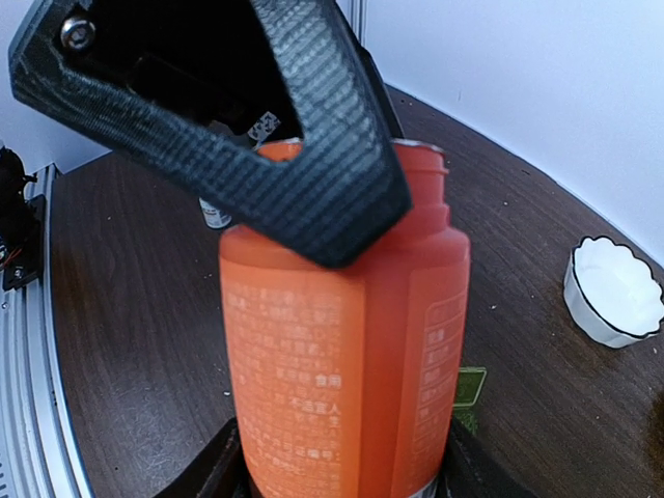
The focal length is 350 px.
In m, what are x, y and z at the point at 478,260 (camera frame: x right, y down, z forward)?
(0.159, 0.016, 0.373)

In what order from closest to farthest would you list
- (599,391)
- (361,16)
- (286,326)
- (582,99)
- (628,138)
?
1. (286,326)
2. (599,391)
3. (628,138)
4. (582,99)
5. (361,16)

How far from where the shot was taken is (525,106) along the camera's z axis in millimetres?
504

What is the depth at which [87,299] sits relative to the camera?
0.33 metres

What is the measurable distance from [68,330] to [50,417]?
10.0 cm

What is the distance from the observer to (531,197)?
456 mm

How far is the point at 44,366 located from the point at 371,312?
0.39 m

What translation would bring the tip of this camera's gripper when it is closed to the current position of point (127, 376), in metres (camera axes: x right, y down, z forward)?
(-0.197, 0.066, 0.180)

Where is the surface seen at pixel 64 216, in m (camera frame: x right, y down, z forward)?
(-0.409, -0.046, 0.418)

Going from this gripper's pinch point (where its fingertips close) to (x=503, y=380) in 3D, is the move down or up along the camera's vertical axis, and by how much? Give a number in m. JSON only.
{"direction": "down", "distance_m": 0.066}

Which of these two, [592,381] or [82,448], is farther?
[592,381]

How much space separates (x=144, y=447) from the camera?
0.753ft

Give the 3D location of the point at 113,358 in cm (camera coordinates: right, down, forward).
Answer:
(-21.6, 10.8, 28.2)

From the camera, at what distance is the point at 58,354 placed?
27.6 cm

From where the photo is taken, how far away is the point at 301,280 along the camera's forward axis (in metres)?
0.05

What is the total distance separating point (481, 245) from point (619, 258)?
185mm

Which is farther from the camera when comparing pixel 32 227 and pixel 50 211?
pixel 50 211

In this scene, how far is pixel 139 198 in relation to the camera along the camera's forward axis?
1.452 ft

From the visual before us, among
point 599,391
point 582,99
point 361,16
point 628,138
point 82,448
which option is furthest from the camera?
point 361,16

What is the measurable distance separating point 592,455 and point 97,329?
49.7 centimetres

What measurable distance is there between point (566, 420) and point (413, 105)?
59.4cm

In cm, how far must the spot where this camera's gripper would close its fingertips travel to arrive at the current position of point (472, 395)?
18.7

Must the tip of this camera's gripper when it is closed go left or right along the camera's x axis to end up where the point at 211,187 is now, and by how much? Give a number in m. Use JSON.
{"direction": "left", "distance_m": 0.020}

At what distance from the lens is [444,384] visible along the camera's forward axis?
6.2 centimetres

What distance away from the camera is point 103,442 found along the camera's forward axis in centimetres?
22.6

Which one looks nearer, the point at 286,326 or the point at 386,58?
the point at 286,326

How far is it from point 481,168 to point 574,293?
10.15 inches
